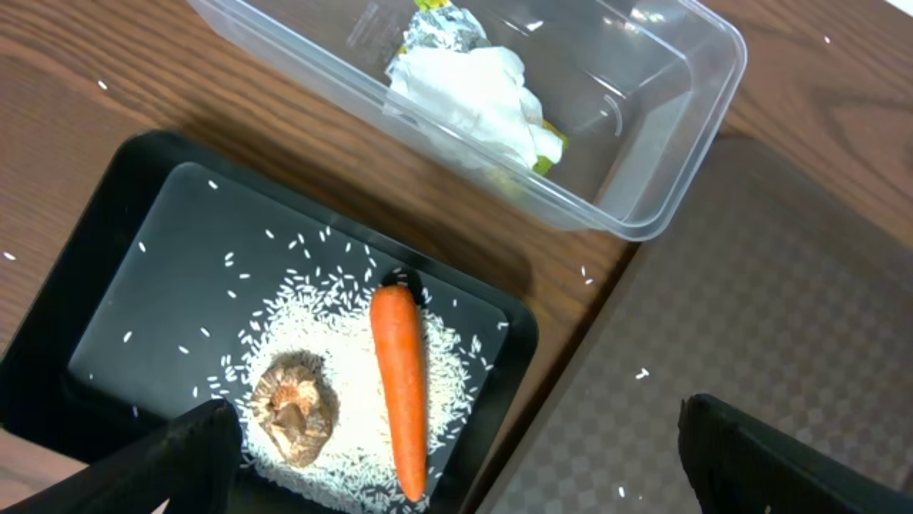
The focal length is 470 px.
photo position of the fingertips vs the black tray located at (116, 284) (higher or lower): Lower.
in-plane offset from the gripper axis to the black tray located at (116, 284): Left: 22 cm, then down: 7 cm.
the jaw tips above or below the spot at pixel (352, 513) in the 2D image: Above.
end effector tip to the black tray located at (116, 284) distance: 30 cm.
